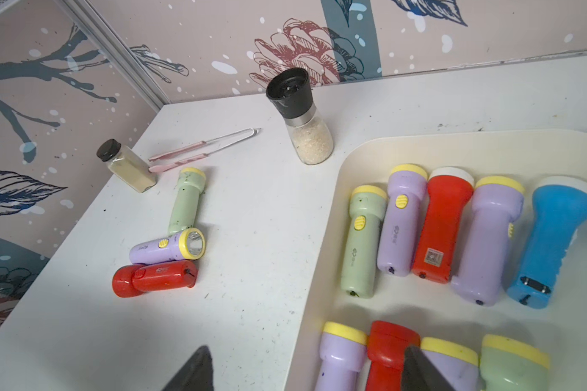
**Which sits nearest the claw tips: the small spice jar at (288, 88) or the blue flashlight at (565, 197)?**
The closer one is the blue flashlight.

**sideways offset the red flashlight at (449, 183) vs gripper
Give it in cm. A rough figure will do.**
Something like 15 cm right.

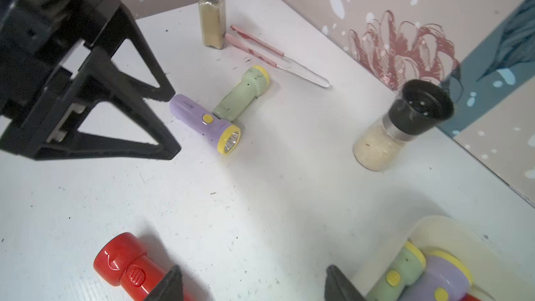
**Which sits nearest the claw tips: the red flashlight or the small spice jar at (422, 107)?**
The closer one is the red flashlight.

